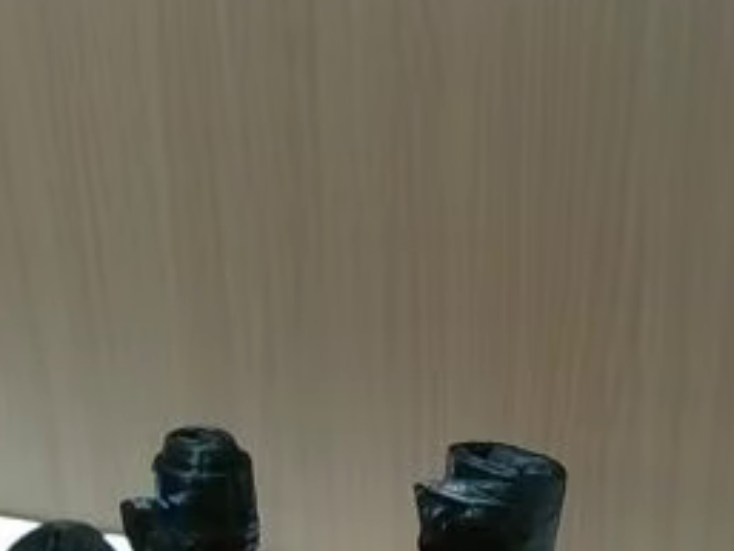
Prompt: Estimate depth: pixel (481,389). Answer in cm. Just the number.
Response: 61.8

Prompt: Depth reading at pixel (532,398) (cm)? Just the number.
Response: 61.0

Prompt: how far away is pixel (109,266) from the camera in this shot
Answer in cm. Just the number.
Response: 67.8

